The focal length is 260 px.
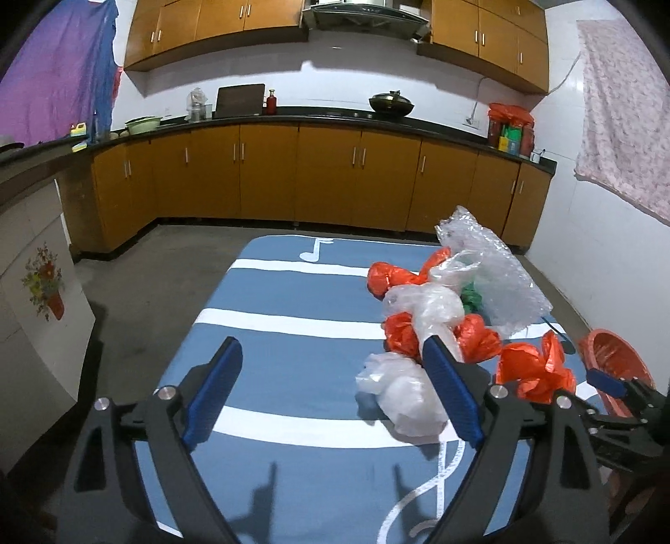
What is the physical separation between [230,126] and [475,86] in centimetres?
197.7

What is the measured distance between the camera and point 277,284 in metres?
0.364

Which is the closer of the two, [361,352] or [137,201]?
[361,352]

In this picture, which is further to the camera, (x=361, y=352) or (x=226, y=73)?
(x=226, y=73)

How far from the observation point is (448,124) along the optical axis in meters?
1.727

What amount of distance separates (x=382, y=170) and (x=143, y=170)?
1.663 m

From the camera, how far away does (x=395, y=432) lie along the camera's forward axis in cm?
18.9

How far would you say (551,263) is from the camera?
4.708 ft

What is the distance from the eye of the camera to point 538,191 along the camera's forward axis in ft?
4.711

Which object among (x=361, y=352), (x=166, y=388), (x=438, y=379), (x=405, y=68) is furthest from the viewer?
(x=405, y=68)

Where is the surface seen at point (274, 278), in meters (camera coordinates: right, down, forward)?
(-0.088, 0.007, 0.377)

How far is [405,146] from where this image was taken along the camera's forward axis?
4.578 feet

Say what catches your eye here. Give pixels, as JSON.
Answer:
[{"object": "clear bag", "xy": [402, 393]}]

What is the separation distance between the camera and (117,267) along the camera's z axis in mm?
1181

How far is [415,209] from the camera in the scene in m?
1.612

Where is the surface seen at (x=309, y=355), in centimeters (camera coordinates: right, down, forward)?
(-2.6, 8.7, 26.1)

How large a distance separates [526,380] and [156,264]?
64.86 inches

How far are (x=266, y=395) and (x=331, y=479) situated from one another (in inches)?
3.88
